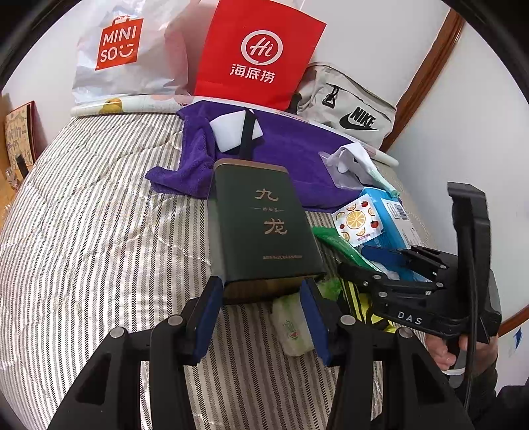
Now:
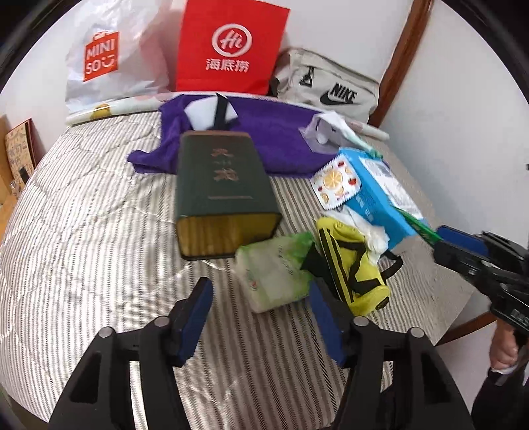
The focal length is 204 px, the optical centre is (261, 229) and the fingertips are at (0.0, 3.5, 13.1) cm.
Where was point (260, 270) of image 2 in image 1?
[297, 320]
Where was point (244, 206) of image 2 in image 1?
[295, 267]
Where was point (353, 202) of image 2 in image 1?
[372, 244]
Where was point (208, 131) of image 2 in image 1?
[245, 161]
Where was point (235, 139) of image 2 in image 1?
[275, 175]
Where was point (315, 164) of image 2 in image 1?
[339, 201]
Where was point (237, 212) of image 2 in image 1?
[289, 275]
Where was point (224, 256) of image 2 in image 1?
[257, 300]
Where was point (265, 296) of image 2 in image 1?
[302, 345]
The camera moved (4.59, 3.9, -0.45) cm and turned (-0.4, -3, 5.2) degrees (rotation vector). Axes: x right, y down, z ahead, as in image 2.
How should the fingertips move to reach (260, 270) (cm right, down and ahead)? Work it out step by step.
Same point in image 1: (297, 320)
Lens distortion: too large to triangulate
Estimated depth ~ 15.6 cm
Right of the camera = (x - centre x) * depth / focal length = (260 - 261) * 15.6 / 204 = -0.1 cm
Down from the camera = (y - centre y) * depth / focal length = (270 - 229) * 15.6 / 204 = 3.1 cm
From the fingertips = (right, down, depth) - fingertips = (-0.1, 3.1, 15.6) - (0.0, 3.5, 13.1) = (-0.1, -0.4, 2.5) cm
Between the fingers? no
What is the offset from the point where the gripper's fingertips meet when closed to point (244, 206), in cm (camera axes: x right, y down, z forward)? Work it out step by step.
Same point in image 1: (295, 267)
Lens distortion: small
Corrected for the turn = (295, 267) rotated by (0.4, 3, -5.2) degrees = (309, 262)
Disparity in x = 309 - 244 = 65 px
Pixels from centre = 309 - 261 = 48 px
Depth = (focal length * move right - pixels from centre * move ahead) / disparity = (204 * 4.59 - 48 * (-0.45)) / 65 = (936.36 - (-21.6)) / 65 = 957.96 / 65 = 14.7 cm
Right of the camera = (x - centre x) * depth / focal length = (244 - 261) * 14.7 / 204 = -1.2 cm
Down from the camera = (y - centre y) * depth / focal length = (206 - 229) * 14.7 / 204 = -1.7 cm
From the fingertips = (right, down, depth) - fingertips = (-1.2, -1.7, 14.7) - (0.0, 3.5, 13.1) = (-1.2, -5.2, 1.6) cm
Between the fingers? no
